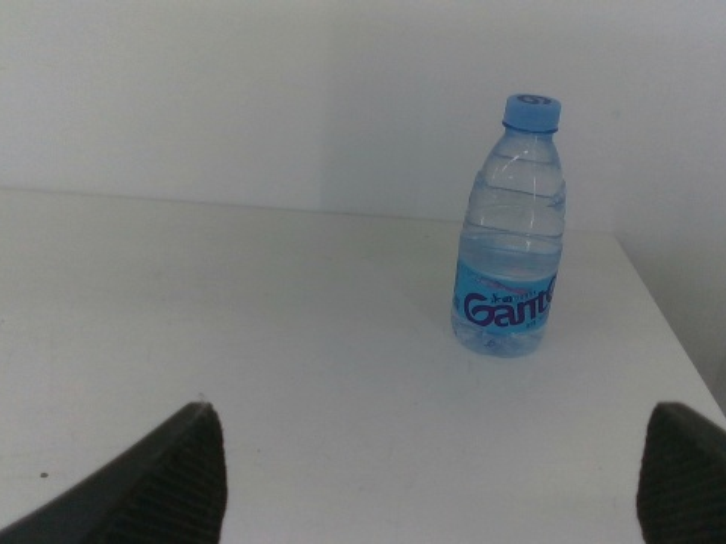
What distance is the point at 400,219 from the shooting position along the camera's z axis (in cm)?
63.9

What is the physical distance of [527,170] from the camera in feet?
1.295

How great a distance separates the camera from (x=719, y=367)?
68.6 centimetres

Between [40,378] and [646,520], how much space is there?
0.366 metres

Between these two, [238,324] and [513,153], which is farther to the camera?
[238,324]

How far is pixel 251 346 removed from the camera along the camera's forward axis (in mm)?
439

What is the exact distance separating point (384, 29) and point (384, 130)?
84 mm

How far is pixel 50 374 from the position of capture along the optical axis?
0.403 metres

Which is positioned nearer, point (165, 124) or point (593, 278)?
point (593, 278)

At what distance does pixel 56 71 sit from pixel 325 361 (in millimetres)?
360

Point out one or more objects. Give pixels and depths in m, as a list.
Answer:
- bottle [510,227]: 0.404 m

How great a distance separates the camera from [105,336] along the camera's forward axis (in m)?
0.440

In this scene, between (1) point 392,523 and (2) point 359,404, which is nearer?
(1) point 392,523

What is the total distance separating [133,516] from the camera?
0.279ft

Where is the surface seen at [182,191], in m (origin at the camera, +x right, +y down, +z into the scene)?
(-0.165, -0.074, 0.633)

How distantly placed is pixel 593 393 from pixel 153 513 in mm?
369

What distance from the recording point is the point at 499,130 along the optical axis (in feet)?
1.938

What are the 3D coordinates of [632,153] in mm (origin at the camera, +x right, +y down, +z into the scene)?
(237, -104, 594)
